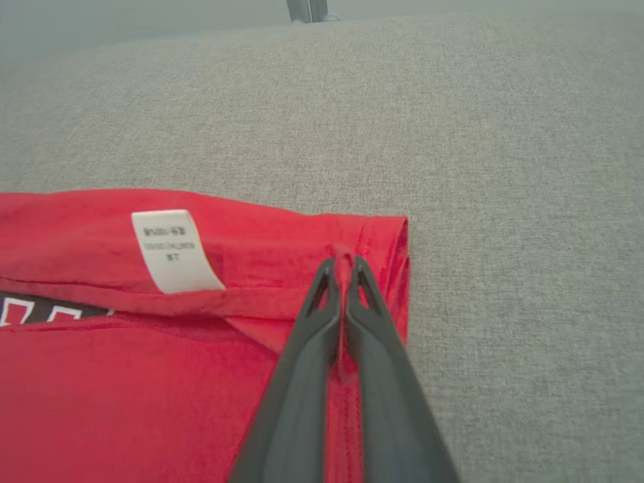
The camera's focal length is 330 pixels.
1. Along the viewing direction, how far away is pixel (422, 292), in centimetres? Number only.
15.0
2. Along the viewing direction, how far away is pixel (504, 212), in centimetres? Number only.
16.6
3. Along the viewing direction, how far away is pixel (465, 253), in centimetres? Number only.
15.7
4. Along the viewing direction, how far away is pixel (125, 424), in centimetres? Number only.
13.2
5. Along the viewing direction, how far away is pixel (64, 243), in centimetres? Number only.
16.8
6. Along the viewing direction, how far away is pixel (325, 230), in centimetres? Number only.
16.0
